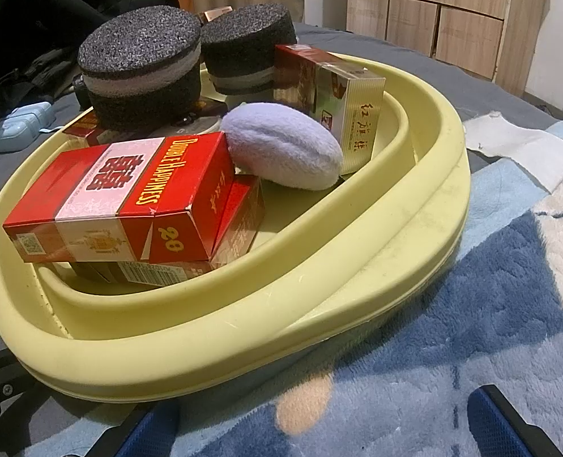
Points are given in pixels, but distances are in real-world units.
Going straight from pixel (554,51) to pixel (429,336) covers 76.2in.
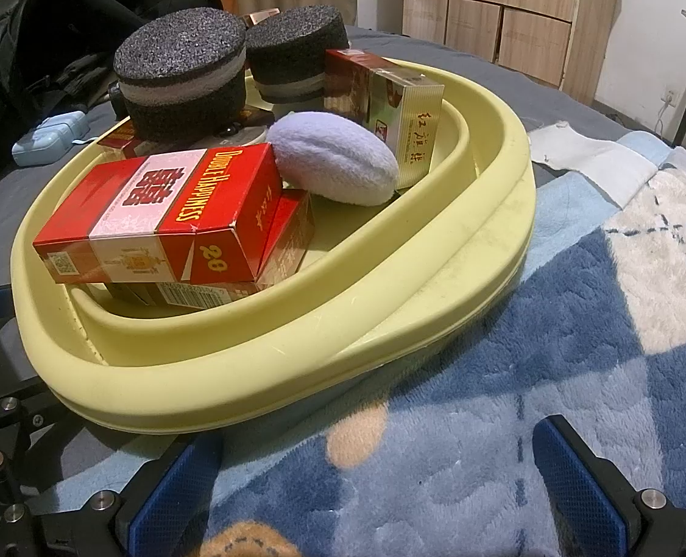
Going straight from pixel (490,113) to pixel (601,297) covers 4.1in.
